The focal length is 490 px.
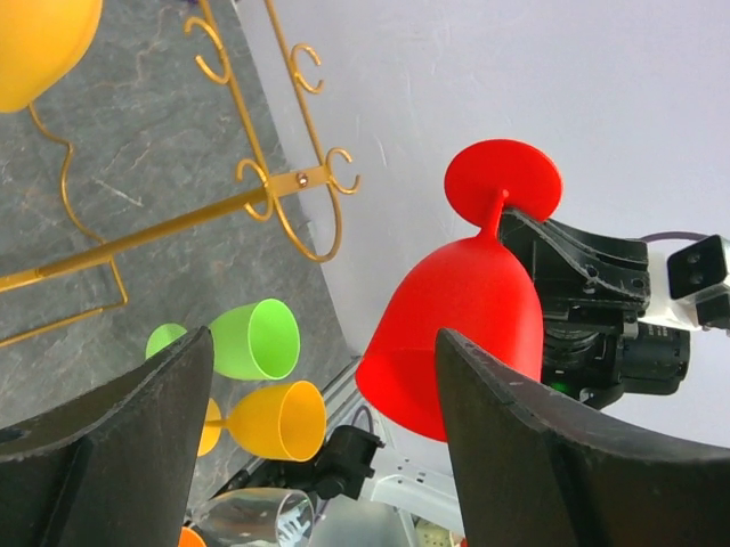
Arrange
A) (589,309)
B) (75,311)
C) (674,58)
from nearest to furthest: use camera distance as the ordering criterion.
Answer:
(589,309) < (75,311) < (674,58)

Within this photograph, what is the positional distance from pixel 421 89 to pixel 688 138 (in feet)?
1.244

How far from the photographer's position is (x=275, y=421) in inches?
19.49

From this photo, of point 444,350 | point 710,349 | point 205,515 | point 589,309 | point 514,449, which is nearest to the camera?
point 514,449

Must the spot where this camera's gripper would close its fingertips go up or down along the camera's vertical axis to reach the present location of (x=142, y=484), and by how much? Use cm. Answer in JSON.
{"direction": "down", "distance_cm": 2.0}

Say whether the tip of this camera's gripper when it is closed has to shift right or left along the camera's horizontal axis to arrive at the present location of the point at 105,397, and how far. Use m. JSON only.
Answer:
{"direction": "left", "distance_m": 0.036}

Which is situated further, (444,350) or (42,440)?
(444,350)

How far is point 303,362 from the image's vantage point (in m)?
0.820

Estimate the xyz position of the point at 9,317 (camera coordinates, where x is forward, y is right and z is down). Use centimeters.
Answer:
(43.6, -33.3, 4.1)

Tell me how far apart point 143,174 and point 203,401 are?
54.7 cm

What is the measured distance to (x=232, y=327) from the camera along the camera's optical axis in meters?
0.492

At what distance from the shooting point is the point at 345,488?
0.647 metres

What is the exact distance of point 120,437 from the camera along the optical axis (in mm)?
78

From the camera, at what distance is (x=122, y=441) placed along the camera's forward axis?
79 millimetres

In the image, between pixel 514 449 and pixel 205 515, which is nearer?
pixel 514 449

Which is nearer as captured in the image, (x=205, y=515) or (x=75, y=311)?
(x=205, y=515)

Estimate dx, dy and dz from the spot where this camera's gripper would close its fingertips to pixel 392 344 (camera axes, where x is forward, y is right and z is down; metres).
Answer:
(0.068, 0.024, 0.012)

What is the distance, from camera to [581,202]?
75.3cm

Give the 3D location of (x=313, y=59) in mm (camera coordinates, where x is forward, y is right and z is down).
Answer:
(861, -93, -376)

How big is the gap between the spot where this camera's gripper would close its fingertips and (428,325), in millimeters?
77

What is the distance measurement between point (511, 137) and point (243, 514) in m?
0.635

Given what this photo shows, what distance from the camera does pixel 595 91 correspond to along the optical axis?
708 millimetres

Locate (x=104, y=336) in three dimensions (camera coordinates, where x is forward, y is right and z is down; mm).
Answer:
(515, -283, 69)

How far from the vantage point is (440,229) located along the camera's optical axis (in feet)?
2.798

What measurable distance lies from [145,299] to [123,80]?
282 mm

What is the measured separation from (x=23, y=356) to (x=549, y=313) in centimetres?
46.4

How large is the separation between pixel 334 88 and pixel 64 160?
19.13 inches
